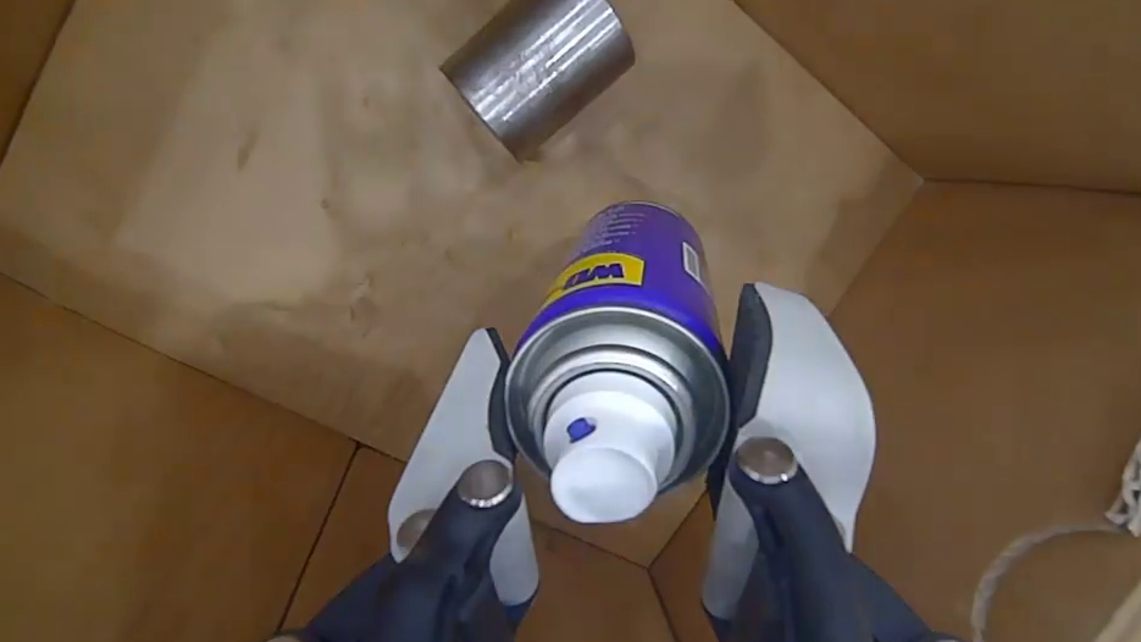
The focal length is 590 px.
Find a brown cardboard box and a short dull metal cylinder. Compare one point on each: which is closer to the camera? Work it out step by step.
Brown cardboard box: pixel (1100, 29), depth ~ 12.5 cm
Short dull metal cylinder: pixel (538, 60), depth ~ 18.3 cm
Comparison: 12.5 < 18.3
Closer: brown cardboard box
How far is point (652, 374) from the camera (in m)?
0.092
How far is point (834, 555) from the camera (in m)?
0.072
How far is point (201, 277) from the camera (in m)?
0.205
